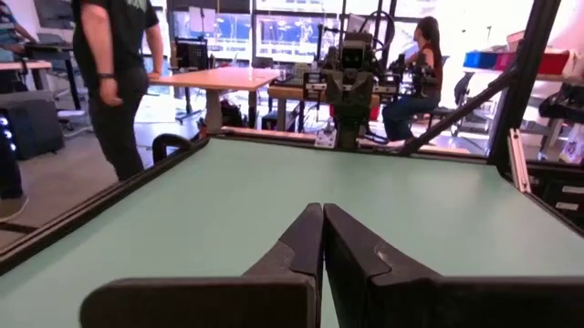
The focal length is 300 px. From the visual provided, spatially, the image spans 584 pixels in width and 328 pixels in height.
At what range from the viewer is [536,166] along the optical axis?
2.351ft

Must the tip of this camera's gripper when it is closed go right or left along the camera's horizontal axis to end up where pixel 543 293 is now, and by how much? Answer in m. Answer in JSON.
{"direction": "right", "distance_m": 0.020}

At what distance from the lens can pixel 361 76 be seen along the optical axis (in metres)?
0.567

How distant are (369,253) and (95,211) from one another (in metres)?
0.502

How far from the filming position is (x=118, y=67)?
137.2 centimetres

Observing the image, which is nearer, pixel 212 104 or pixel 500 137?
pixel 500 137

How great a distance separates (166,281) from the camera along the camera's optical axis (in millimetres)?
36

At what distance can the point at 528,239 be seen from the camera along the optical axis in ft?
1.476

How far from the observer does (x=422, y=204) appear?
1.768 feet

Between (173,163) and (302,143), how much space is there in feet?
1.141

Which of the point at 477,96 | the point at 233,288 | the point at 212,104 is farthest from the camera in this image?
the point at 212,104

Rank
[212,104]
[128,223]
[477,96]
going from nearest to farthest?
[128,223]
[477,96]
[212,104]

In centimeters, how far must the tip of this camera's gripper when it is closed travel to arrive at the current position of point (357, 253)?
4.2

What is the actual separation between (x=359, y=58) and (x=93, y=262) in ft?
1.791

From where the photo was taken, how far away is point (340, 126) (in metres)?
0.757

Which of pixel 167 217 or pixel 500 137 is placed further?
pixel 500 137

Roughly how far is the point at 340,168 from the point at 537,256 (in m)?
0.385

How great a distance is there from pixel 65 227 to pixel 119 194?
0.102 meters

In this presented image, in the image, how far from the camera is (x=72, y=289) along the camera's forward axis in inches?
12.51

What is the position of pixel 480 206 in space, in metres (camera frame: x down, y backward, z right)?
(0.074, -0.543, 0.344)

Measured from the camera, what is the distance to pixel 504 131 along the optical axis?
69.2 centimetres

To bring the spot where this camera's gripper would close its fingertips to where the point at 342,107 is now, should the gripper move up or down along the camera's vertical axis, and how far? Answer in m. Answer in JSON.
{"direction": "up", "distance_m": 0.138}

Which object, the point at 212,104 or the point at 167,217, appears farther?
the point at 212,104

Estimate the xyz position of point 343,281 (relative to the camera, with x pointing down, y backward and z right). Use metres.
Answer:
(0.030, -0.077, 0.013)

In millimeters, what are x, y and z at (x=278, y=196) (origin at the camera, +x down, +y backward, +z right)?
(55, -543, -29)

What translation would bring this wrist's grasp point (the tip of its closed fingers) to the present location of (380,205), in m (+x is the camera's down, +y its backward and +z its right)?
(0.051, -0.422, 0.145)

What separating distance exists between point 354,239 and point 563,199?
90.8cm
